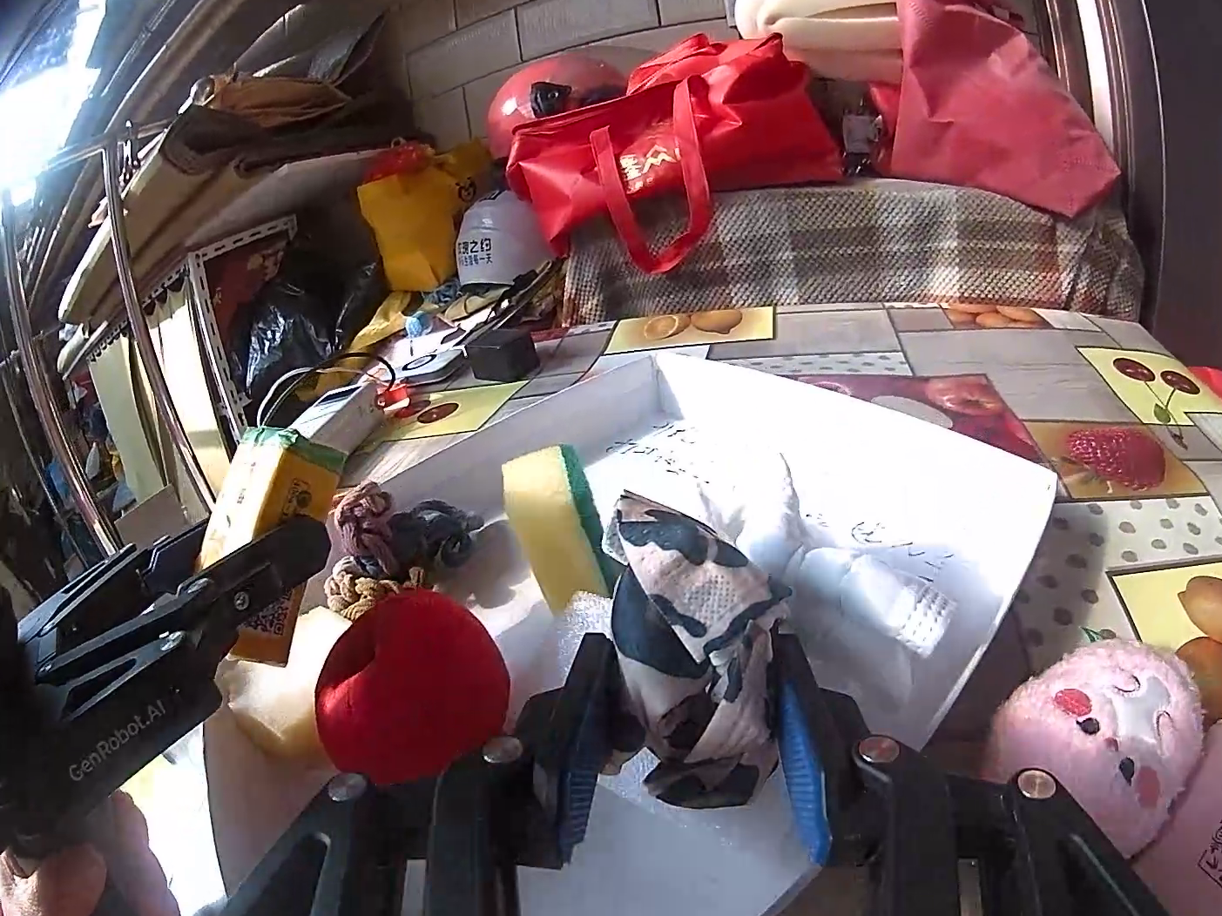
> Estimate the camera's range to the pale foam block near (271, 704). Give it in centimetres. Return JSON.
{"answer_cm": 14.8}
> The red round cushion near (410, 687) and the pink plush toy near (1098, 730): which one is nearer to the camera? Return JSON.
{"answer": "pink plush toy"}
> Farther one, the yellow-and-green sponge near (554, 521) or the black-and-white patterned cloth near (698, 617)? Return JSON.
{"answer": "yellow-and-green sponge"}
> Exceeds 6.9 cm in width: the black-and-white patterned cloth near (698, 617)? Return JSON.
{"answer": false}
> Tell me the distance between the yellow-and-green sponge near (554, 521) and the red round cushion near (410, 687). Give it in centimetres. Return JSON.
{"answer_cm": 7.2}
